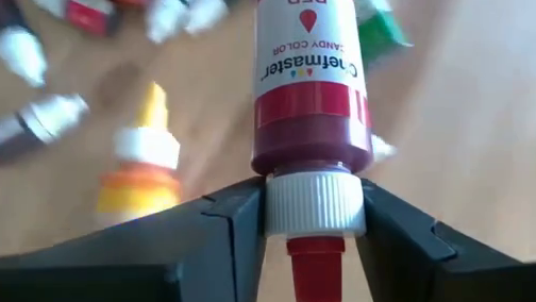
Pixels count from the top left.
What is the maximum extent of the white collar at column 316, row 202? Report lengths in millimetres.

25 mm

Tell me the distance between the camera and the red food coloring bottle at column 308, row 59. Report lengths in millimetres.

98 mm

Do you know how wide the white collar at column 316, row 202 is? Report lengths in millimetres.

15 mm

